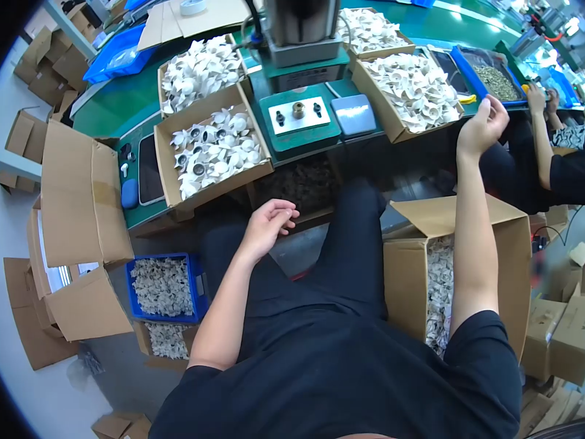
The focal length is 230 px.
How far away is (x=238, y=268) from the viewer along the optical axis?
395 millimetres

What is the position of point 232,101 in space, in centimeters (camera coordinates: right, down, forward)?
(-12.9, -24.6, 41.3)

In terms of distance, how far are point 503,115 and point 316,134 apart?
0.36 m

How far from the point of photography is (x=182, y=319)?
100.5 cm

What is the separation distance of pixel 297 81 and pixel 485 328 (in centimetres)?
41.7

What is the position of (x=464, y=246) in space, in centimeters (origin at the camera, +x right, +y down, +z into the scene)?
(30.6, 4.7, 31.4)

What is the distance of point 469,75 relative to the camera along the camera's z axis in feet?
1.34

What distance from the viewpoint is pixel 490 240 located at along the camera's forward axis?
0.928 feet

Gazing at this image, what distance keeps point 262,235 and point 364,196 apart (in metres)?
0.35

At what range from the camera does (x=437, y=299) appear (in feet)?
2.06

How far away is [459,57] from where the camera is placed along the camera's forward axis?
1.351 ft

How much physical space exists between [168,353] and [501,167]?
183.6cm

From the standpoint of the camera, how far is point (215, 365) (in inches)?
12.86

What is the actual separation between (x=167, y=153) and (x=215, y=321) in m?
0.34

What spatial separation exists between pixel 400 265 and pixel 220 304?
39.1cm

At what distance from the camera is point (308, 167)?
110.4 centimetres

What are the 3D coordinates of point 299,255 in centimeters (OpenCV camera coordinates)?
(3.2, 17.4, 109.8)

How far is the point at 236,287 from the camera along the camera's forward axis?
0.39 m
